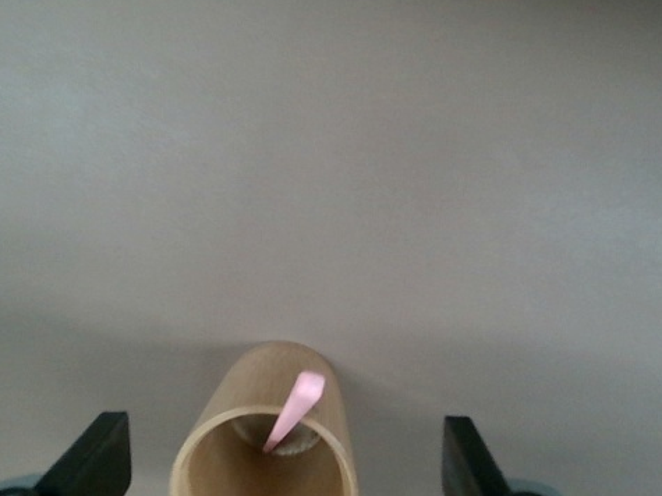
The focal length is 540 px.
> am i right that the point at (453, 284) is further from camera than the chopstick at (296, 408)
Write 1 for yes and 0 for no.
1
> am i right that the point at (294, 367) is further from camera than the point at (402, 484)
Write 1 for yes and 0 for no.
0
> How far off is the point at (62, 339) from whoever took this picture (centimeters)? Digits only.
35.4
